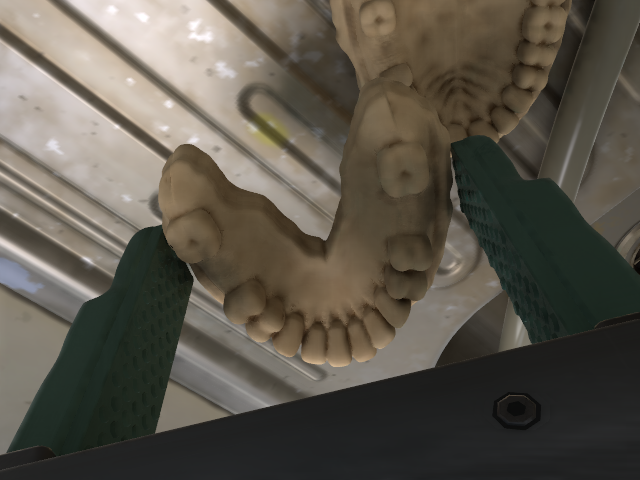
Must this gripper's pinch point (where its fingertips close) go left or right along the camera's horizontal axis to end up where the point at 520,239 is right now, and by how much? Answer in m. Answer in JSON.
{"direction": "right", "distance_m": 0.038}

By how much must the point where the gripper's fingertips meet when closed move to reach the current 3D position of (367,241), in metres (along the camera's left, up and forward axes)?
(-0.014, -0.007, -0.006)

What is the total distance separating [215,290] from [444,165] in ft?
0.226

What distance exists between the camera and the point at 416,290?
13.8 centimetres

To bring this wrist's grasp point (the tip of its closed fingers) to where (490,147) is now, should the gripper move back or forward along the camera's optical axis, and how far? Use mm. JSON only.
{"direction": "back", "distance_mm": 19}

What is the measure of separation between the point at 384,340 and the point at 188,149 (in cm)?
6.9

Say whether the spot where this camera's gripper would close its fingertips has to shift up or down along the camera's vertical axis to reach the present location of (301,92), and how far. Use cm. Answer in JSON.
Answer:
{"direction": "up", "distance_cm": 4.9}

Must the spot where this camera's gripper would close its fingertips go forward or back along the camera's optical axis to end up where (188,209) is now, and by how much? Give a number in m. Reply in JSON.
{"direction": "back", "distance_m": 0.022}

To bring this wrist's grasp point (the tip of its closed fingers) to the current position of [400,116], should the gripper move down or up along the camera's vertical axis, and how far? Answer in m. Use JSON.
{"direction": "up", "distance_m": 0.021}

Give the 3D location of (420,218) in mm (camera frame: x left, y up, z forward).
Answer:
(-24, 5, 137)

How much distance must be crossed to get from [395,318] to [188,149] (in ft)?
0.217

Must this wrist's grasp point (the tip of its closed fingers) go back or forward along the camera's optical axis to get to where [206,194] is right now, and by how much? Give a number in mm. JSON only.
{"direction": "back", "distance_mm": 19}

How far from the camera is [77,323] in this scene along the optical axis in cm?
12.0

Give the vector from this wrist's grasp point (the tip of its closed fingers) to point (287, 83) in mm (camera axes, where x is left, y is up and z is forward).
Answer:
(11, 52, 57)

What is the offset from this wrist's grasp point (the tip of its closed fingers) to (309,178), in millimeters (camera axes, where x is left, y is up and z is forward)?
(3, 18, 78)

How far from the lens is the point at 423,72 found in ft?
0.640

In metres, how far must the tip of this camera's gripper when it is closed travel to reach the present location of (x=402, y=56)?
0.070

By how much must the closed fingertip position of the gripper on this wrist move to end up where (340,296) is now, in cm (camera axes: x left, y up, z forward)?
(-0.7, -2.2, 0.2)

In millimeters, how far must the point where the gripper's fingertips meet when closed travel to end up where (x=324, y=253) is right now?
11

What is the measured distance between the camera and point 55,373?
0.108 meters
